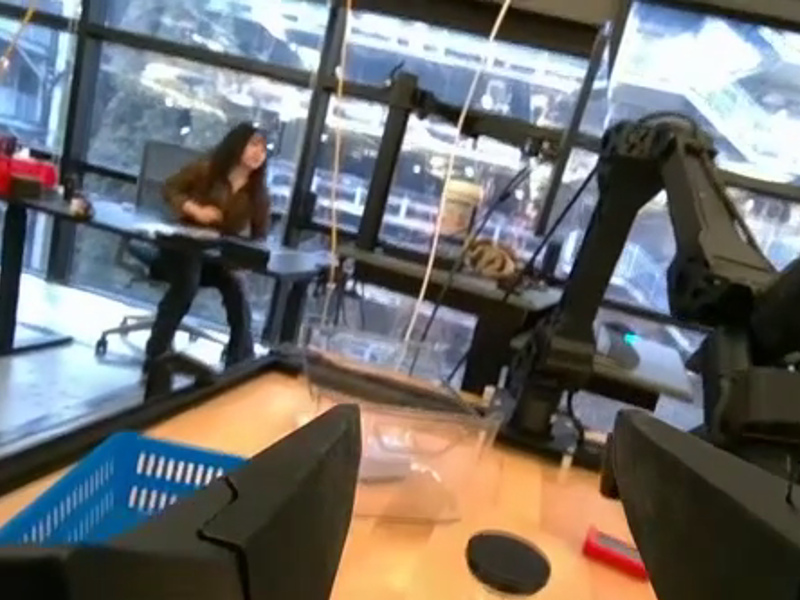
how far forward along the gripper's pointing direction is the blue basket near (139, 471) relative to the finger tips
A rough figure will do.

Approximately 26 cm.

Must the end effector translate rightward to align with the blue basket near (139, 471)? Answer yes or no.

No.

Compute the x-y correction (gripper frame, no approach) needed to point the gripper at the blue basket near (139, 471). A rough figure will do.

22 cm to the left, 18 cm down.

